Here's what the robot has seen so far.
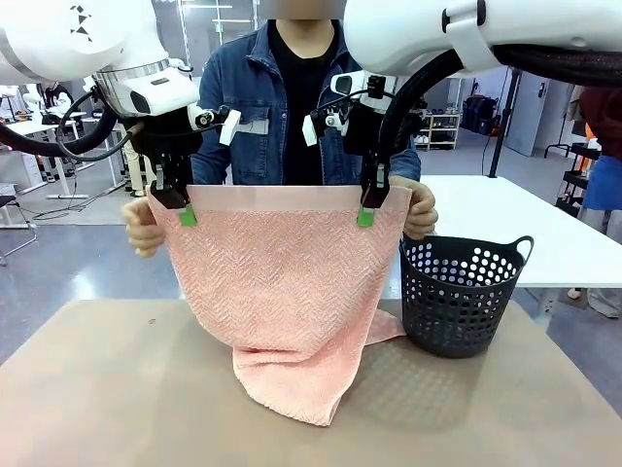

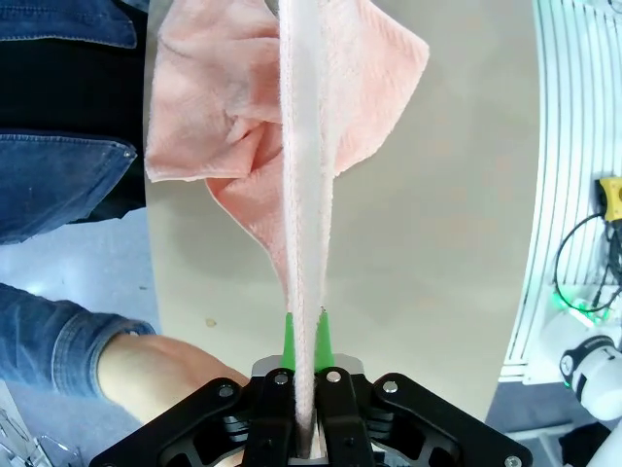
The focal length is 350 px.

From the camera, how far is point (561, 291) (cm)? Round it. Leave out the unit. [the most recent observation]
59
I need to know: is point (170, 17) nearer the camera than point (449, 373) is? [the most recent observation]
yes
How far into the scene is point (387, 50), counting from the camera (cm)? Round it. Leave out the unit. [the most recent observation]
40
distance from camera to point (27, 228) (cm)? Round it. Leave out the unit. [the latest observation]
34
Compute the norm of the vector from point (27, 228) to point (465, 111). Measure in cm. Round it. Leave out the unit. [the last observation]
59
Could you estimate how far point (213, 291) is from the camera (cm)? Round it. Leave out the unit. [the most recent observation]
55
